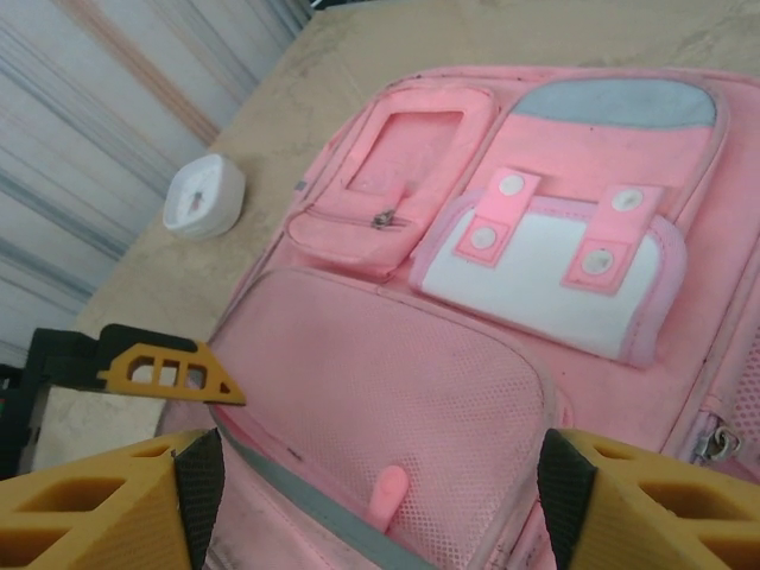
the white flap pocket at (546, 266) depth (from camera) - 21.6 cm
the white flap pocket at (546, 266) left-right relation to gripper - Right
